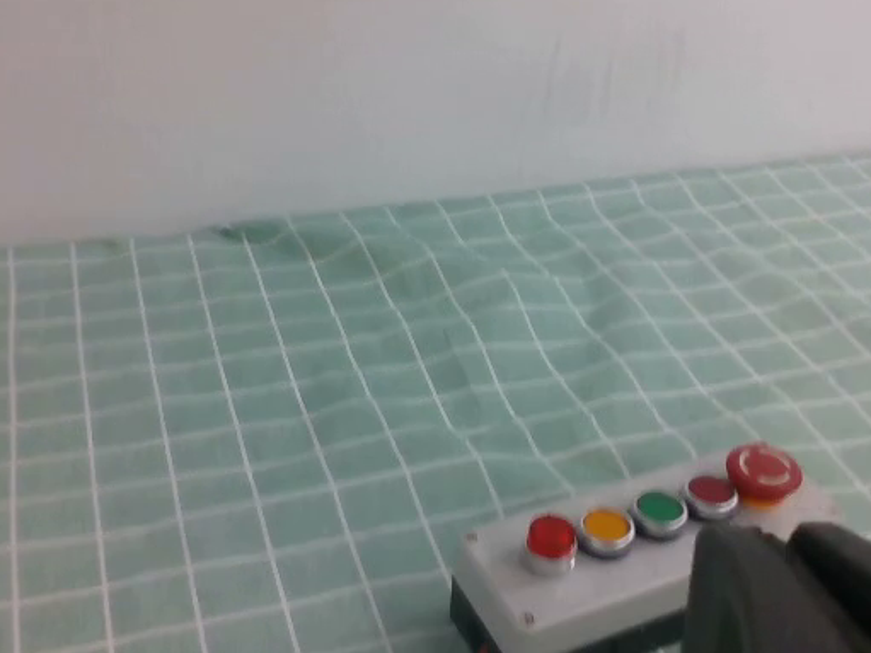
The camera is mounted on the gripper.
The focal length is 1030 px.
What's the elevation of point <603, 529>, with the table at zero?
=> 0.074 m.
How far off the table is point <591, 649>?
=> 0.030 m.
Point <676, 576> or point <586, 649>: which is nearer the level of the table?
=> Point <586, 649>.
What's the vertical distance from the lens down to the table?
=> 0.467 m.
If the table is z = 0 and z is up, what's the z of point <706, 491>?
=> 0.075 m.
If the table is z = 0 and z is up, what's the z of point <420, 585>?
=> 0.000 m.
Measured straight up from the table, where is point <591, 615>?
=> 0.059 m.
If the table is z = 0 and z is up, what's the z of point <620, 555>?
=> 0.067 m.
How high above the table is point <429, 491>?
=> 0.000 m.
